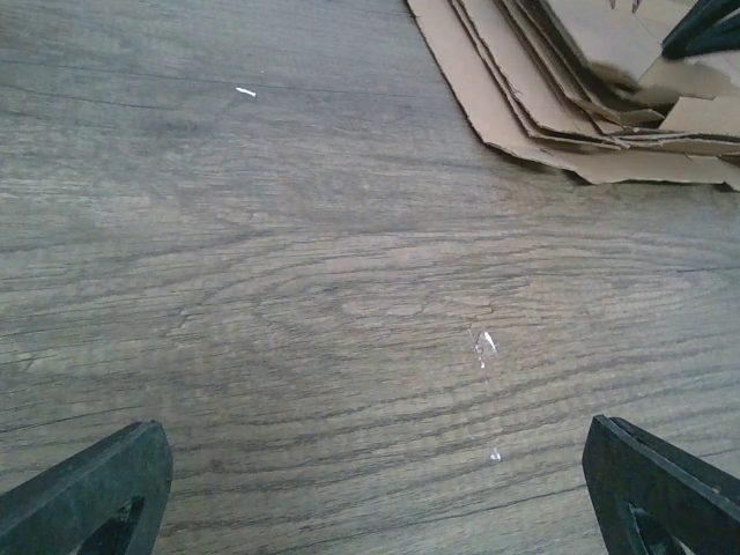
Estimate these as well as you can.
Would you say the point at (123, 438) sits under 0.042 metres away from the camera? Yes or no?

No

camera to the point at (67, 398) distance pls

18.1 centimetres

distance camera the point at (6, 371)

18.1 centimetres

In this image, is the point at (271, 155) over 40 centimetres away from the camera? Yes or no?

No

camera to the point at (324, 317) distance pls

23.5 centimetres

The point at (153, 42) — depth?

31.6 centimetres

